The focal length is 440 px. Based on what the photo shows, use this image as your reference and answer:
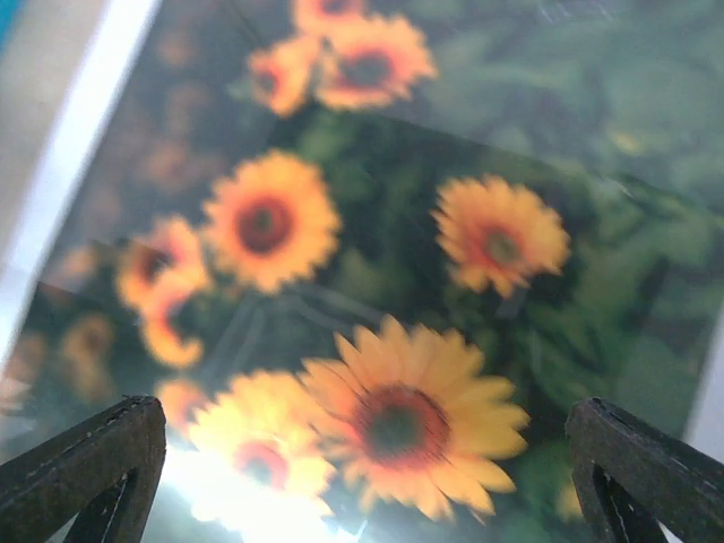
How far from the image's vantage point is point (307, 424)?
158 mm

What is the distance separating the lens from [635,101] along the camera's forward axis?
0.148 m

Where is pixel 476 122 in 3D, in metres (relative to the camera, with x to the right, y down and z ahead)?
(0.042, -0.053, 0.161)

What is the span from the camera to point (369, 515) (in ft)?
0.481

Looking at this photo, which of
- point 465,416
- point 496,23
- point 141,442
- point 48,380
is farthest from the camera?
point 48,380

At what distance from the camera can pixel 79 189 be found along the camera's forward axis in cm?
20.3

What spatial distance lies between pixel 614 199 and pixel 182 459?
0.180 meters

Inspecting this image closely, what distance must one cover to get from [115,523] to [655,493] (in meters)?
0.092

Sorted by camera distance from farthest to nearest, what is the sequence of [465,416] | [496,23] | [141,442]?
[496,23] → [465,416] → [141,442]

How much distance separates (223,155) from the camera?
186 mm

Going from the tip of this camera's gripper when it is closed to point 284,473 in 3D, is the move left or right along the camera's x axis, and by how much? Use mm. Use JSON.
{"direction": "left", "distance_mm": 28}

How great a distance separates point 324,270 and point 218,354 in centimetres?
5.3

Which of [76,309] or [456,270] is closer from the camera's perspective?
[456,270]

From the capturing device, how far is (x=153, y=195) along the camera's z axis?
192 mm

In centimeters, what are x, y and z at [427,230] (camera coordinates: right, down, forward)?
(2.3, -1.4, 15.9)

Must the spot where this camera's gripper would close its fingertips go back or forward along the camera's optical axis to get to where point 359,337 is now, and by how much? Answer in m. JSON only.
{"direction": "forward", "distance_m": 0.063}

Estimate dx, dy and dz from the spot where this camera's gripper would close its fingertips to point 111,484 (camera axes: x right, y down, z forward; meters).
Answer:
(-0.044, 0.004, -0.019)

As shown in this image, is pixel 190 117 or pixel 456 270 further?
pixel 190 117

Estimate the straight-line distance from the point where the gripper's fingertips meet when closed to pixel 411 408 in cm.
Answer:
5.8

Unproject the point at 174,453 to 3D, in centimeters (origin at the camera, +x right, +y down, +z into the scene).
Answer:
(-7.2, 7.1, 16.9)

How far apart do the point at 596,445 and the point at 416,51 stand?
150 mm

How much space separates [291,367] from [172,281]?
64 millimetres

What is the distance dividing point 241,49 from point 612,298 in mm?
177

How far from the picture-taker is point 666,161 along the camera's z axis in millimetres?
142

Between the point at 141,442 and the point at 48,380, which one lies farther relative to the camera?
the point at 48,380

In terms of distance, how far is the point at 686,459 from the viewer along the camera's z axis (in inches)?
2.64

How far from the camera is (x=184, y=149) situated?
19.1cm
